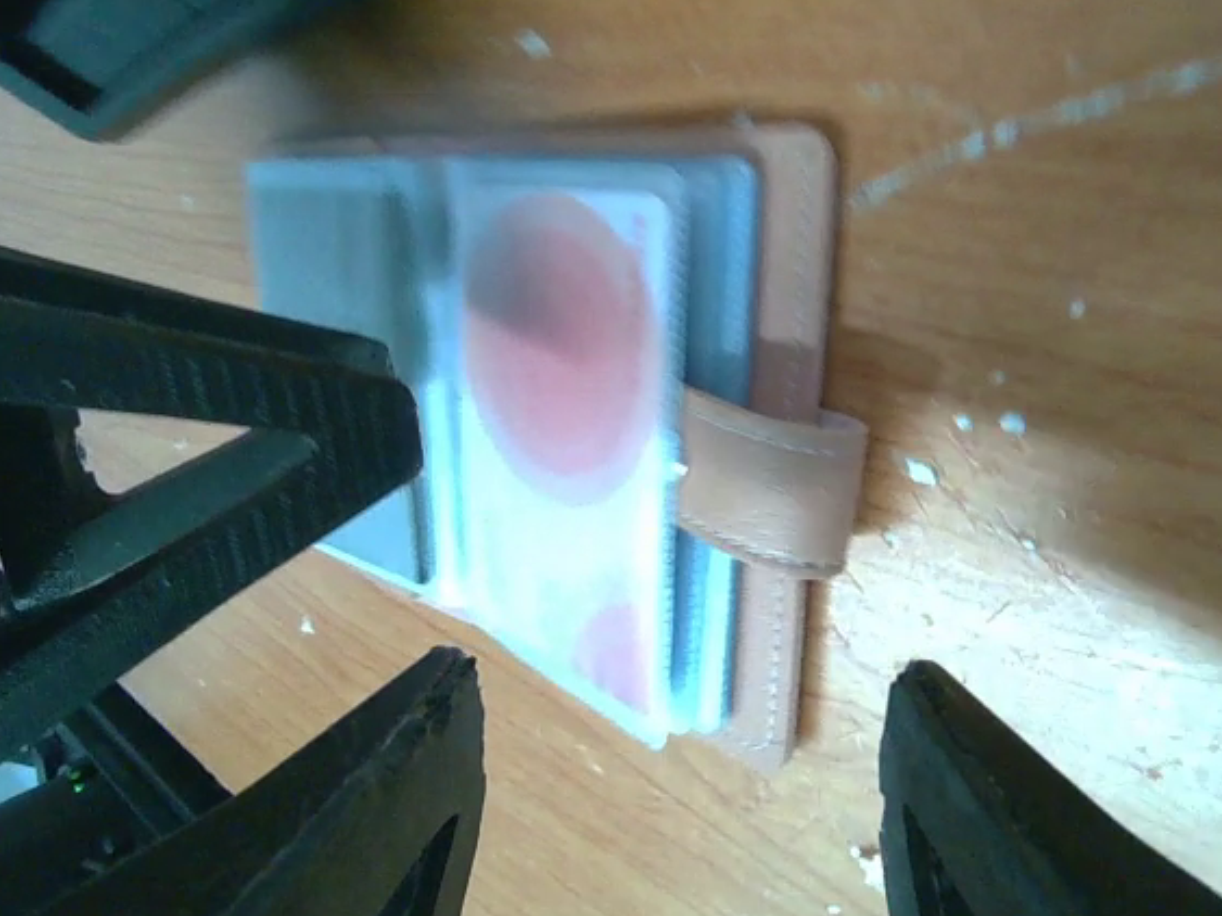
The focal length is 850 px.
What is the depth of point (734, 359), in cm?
12.9
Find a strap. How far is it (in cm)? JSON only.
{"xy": [769, 491], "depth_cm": 11.9}
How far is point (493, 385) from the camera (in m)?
0.155
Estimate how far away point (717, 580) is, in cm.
13.4
